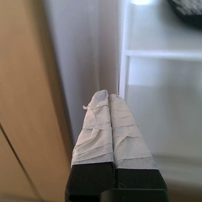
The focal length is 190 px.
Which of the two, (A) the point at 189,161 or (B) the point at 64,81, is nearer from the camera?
(B) the point at 64,81

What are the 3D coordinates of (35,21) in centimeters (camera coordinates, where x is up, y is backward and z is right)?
(13.6, -33.2, -11.2)

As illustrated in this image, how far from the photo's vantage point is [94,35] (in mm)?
421

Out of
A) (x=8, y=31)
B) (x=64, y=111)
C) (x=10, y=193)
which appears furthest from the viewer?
(x=10, y=193)

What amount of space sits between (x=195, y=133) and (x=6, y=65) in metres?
0.79

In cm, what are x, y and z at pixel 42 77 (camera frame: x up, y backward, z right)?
(4.6, -39.1, -11.9)

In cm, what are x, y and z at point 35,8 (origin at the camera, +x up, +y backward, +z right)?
(15.6, -32.6, -11.1)

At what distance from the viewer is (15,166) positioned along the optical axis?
0.62 metres

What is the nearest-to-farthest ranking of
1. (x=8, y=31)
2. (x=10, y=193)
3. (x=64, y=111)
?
(x=8, y=31)
(x=64, y=111)
(x=10, y=193)

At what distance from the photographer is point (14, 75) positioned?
407 millimetres

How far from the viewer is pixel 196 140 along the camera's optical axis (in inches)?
33.05

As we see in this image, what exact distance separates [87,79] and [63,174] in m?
0.32

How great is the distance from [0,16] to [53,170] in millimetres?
455

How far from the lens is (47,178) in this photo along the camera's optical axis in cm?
63.6

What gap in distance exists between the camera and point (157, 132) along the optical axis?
0.85 metres

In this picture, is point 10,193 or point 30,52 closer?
point 30,52

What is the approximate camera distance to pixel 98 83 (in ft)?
1.63

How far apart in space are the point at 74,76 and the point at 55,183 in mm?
391

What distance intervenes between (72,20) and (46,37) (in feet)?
0.23

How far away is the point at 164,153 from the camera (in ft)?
2.61

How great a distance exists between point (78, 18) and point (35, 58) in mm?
123

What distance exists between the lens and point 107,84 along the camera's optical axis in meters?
0.50
